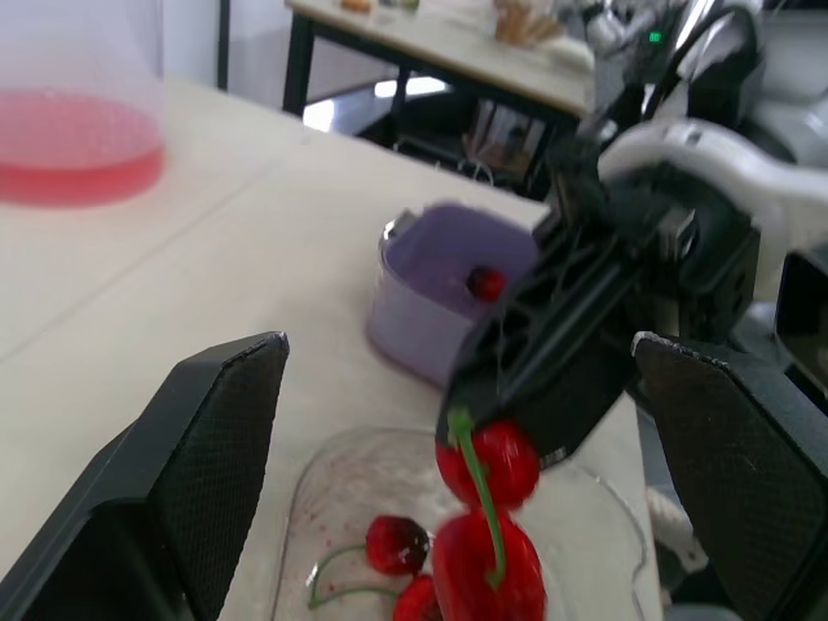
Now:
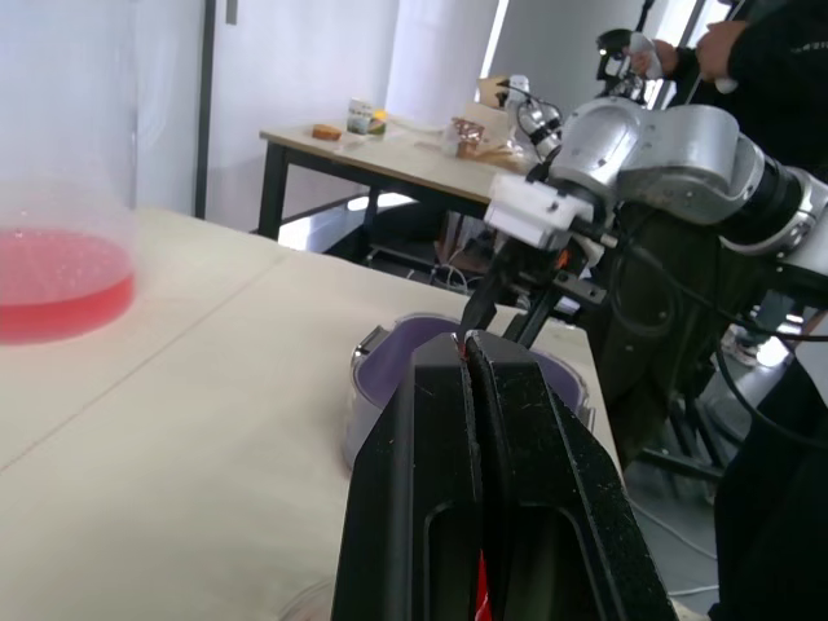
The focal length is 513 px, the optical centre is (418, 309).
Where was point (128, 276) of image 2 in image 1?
[158, 147]
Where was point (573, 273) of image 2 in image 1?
moved
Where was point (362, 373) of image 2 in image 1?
[390, 254]
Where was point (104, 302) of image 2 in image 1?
[135, 172]
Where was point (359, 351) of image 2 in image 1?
[387, 233]
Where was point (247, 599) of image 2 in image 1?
[280, 449]
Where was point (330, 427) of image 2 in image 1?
[356, 306]
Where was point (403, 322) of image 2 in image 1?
[431, 209]
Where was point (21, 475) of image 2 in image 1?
[73, 329]
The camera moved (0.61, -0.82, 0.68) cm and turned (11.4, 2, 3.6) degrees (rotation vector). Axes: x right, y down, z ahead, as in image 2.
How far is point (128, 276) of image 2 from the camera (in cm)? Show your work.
Match in image 1: (158, 147)
Lens distortion: small
Corrected for the turn = (158, 147) rotated by (-11.4, -2, -3.6) degrees = (139, 269)
Disparity in x = 139 − 128 = 11 px
Pixels from centre = 139 − 418 = -279 px
Depth = (focal length × move right − pixels from centre × move ahead) ÷ disparity = (513 × 0.61 − (-279) × 0.68) ÷ 11 = (312.93 − (-189.72)) ÷ 11 = 502.65 ÷ 11 = 45.7 cm
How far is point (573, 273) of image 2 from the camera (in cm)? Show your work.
Match in image 1: it moved, so can't triangulate
Estimated depth ≈ 34.3 cm
